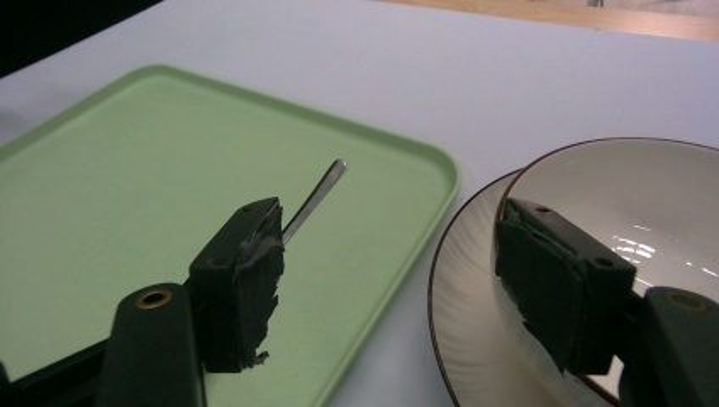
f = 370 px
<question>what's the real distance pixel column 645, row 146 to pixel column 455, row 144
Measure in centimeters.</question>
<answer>Best guess: 12.1 cm.</answer>
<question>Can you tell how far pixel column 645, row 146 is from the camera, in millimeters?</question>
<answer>Somewhere near 167 mm.</answer>
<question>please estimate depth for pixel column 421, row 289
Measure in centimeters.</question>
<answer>Estimated at 20.0 cm.</answer>
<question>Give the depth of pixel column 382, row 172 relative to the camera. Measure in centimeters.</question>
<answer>I'd say 25.7 cm.</answer>
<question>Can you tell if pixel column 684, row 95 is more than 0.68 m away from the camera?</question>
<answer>no</answer>
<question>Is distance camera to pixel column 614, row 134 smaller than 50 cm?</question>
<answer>yes</answer>
